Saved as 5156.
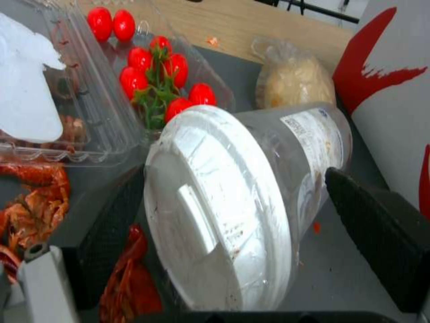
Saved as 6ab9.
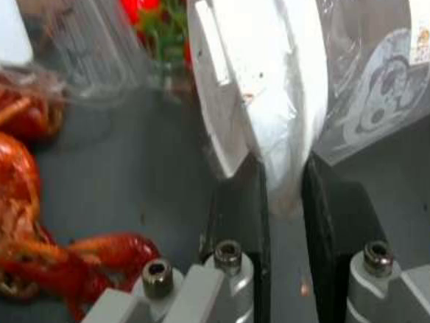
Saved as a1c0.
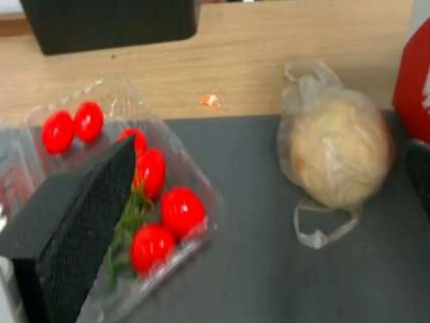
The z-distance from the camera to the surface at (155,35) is 45.4 centimeters.
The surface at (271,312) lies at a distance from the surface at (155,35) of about 34.2 centimeters.
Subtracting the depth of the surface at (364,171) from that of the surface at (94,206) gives -12.8 centimeters.
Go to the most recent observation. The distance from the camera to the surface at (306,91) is 25.2 centimeters.
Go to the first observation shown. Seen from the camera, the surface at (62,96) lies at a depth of 17.7 centimeters.
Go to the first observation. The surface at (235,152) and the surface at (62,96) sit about 16.5 centimeters from each other.
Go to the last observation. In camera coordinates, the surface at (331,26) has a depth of 43.1 centimeters.
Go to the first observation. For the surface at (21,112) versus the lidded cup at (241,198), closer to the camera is the lidded cup at (241,198).
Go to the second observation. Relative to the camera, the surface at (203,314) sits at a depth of 7.1 centimeters.
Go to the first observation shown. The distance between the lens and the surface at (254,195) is 8.6 centimeters.
